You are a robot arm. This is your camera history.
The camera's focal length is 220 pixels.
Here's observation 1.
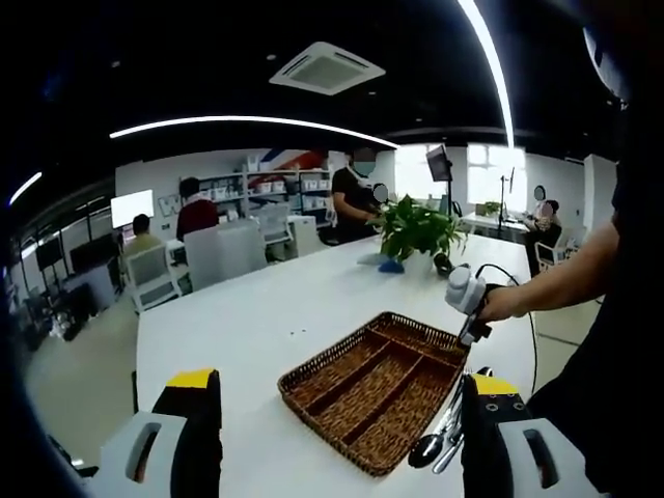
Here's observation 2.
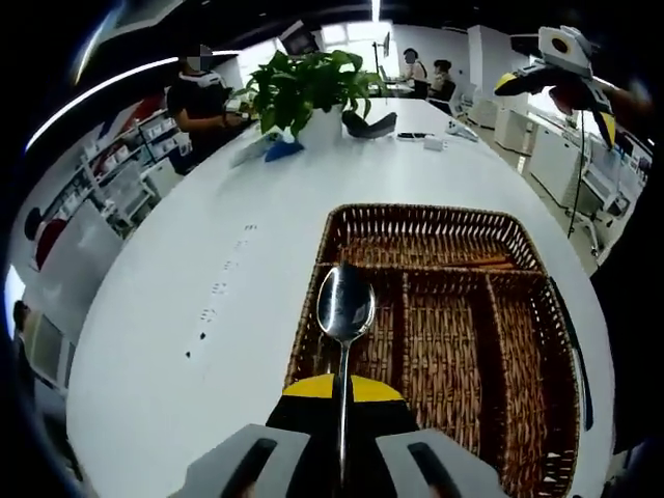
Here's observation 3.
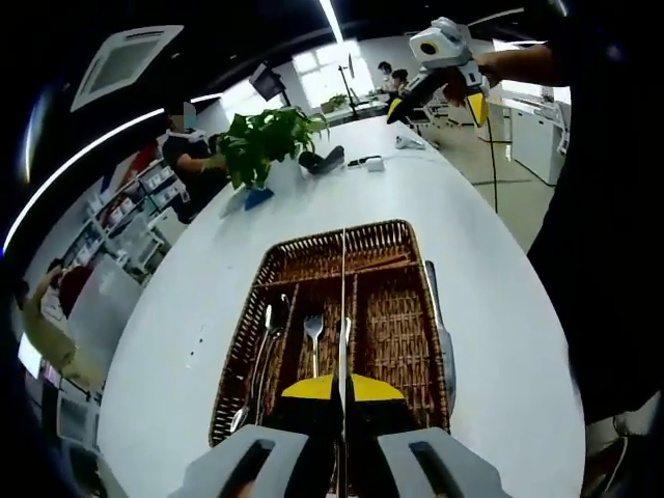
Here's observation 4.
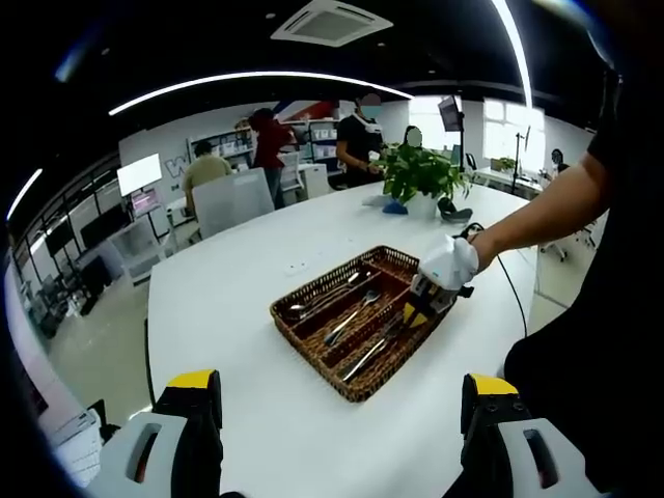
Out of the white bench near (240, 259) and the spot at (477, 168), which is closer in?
The white bench near (240, 259).
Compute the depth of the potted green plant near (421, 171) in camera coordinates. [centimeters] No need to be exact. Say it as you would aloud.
Seventy-two centimetres.
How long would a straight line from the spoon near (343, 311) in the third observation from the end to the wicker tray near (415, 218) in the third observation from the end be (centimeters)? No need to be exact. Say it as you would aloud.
Eighteen centimetres.
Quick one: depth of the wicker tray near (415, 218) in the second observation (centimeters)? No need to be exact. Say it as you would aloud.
Twenty-six centimetres.
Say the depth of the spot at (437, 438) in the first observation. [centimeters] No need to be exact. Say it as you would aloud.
Twenty-six centimetres.
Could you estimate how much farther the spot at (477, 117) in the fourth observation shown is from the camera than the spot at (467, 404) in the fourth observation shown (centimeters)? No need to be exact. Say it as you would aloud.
Three hundred fifty-three centimetres.
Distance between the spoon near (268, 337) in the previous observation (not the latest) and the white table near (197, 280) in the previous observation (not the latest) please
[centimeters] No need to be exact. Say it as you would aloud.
Thirty-five centimetres.
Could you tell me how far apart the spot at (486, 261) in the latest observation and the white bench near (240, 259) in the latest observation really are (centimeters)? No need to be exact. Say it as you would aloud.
Seventy centimetres.
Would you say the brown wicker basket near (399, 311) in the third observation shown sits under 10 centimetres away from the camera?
No.
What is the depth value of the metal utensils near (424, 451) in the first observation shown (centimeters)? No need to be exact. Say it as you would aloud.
Twenty-four centimetres.
